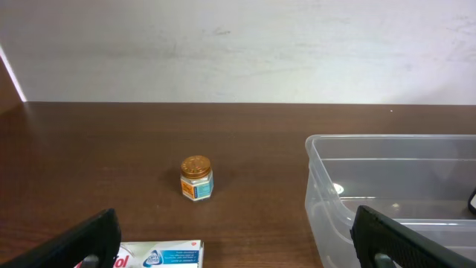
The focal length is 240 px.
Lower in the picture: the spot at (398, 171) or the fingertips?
the fingertips
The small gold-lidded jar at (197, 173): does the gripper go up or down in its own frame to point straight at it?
down
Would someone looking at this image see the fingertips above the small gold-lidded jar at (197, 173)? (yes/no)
no
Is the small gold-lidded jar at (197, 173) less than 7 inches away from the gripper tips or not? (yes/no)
no
